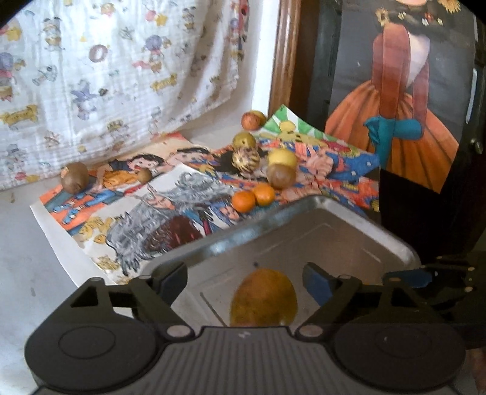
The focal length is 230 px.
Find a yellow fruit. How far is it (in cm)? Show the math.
Pixel: (279, 155)
Edge pixels: (268, 155), (297, 159)
Apparent span = sqrt((297 - 268)**2 + (159 - 155)**2) = 29 px
Real span ~ 5.7 cm
Depth = focal length * real span / apparent span = 230 * 5.7 / 29 = 45.2 cm
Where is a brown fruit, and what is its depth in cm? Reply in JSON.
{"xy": [75, 176], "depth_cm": 29.7}
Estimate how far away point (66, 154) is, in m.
0.298
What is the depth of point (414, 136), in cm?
68.3
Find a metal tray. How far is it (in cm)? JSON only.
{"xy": [314, 229], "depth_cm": 29.9}
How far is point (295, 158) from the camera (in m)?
0.425
